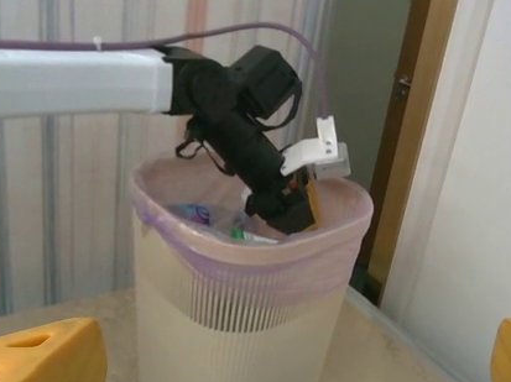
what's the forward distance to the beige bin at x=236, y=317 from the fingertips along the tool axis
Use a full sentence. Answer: The remaining forward travel before the fingers are even with the beige bin at x=236, y=317 is 28.7 cm.
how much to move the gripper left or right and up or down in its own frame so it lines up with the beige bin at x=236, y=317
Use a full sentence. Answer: The gripper should go 6.1 cm to the left and 27.2 cm down.
